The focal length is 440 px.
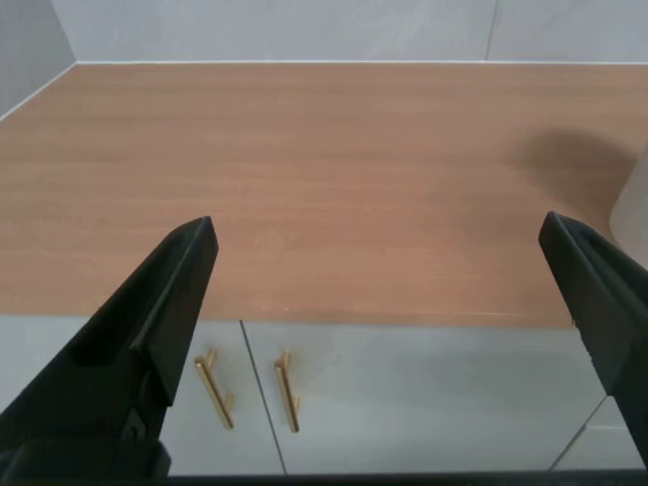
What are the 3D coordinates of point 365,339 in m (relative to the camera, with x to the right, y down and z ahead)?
(0.039, 0.090, 0.407)

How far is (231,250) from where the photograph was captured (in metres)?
0.448

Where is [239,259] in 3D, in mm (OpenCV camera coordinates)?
(-82, 17, 437)

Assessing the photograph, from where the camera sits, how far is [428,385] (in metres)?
0.470

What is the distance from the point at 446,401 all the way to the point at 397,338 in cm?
15.5

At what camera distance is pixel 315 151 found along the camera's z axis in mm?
578

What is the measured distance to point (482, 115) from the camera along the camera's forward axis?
0.627 metres

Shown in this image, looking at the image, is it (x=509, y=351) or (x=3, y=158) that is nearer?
(x=509, y=351)

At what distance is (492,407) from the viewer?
0.503m

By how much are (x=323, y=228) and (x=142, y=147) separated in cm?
30.9

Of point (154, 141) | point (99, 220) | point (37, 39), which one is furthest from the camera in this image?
point (37, 39)

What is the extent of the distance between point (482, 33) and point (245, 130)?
0.463 meters

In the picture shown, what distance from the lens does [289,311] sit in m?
0.385

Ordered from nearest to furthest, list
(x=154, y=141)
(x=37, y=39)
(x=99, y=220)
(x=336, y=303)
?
(x=336, y=303)
(x=99, y=220)
(x=154, y=141)
(x=37, y=39)

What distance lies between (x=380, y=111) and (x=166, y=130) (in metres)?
0.312

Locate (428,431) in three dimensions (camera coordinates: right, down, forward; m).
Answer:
(0.141, 0.253, 0.574)

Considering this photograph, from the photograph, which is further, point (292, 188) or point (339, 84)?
point (339, 84)

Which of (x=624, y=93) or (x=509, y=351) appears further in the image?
(x=624, y=93)

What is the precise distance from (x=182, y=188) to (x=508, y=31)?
62.1cm

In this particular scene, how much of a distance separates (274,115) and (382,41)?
0.925 feet

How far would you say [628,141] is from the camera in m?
0.563

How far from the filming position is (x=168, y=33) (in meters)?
0.819

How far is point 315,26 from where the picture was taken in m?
0.781
